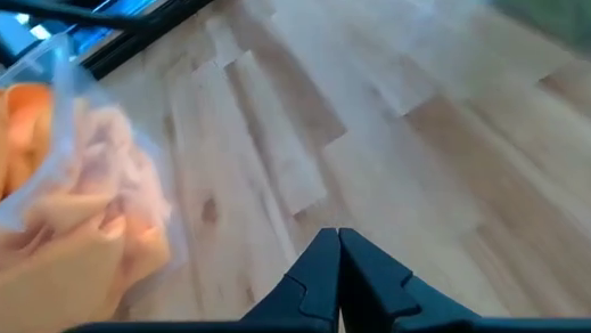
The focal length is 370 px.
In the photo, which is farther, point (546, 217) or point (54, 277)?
point (54, 277)

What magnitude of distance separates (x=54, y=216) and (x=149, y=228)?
0.255ft

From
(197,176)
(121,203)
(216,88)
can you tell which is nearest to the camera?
(121,203)

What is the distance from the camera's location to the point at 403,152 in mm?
297

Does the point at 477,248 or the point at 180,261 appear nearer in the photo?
the point at 477,248

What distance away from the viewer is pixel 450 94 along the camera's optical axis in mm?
308

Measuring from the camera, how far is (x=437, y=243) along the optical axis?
0.794ft

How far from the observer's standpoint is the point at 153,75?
591 mm

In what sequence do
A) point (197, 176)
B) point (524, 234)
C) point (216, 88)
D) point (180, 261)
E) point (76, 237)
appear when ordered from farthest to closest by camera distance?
point (216, 88) → point (197, 176) → point (180, 261) → point (76, 237) → point (524, 234)

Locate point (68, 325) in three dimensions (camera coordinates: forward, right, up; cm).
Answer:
(30.9, -19.0, -13.3)

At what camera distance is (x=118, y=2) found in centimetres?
88.4

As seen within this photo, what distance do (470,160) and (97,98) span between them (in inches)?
13.93

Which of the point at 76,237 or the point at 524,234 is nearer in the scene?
the point at 524,234

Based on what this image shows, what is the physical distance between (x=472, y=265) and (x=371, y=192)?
9.1cm

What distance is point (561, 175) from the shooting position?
0.231 metres

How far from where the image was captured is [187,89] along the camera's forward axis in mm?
518

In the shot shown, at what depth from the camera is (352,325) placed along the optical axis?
3.35 inches

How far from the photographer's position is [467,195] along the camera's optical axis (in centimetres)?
25.2

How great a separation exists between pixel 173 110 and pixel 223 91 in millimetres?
80

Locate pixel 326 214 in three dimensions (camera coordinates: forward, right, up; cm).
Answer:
(29.5, 2.5, -3.9)

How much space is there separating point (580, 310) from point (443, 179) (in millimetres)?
112

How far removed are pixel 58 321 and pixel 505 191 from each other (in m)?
0.356

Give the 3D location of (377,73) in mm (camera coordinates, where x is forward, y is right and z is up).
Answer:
(364, 81, 91)
